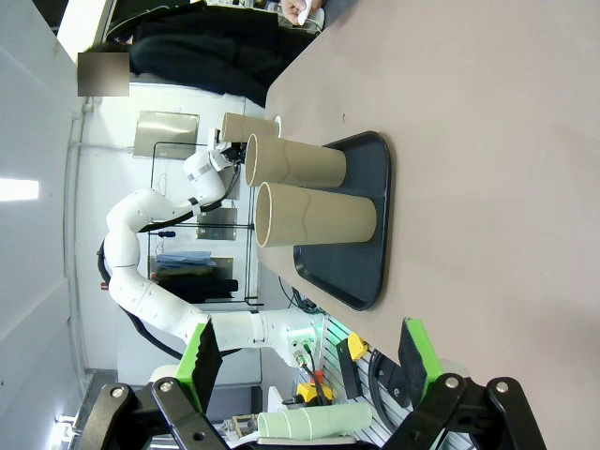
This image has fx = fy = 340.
nearest to cam (pixel (426,307)|pixel (517,411)): pixel (517,411)
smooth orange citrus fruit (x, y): smooth orange citrus fruit not visible
depth at the blown-out white strip at (19,190): 221.5 centimetres
